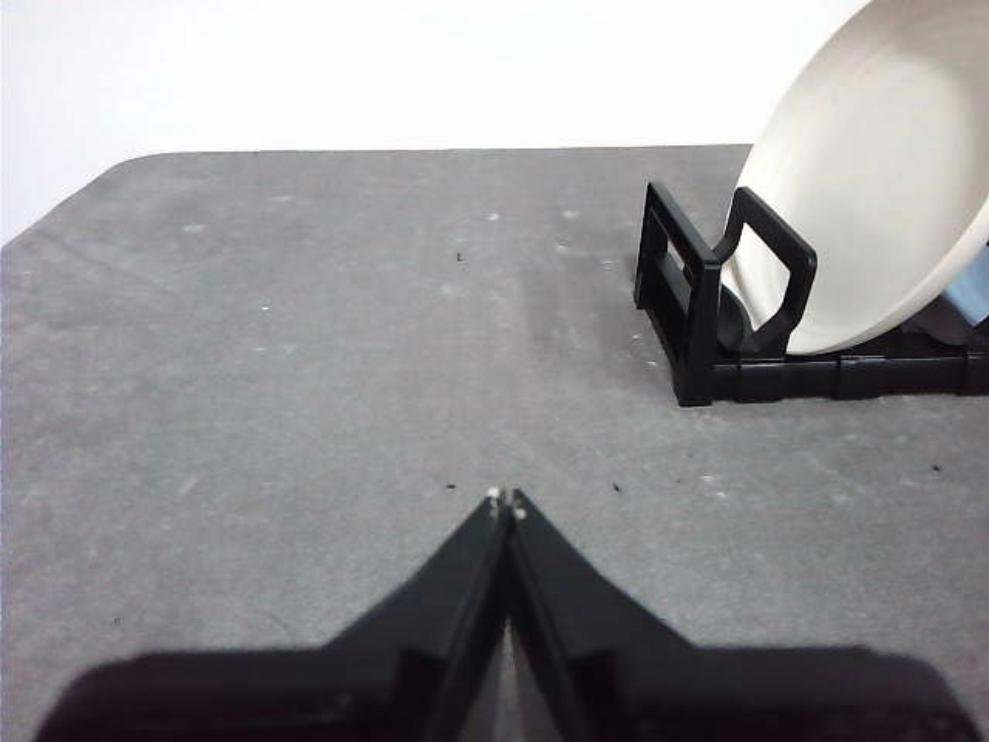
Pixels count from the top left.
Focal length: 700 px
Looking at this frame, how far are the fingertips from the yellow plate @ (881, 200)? 32.5 cm
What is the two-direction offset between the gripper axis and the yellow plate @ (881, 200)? right by 19.4 cm, up by 2.7 cm
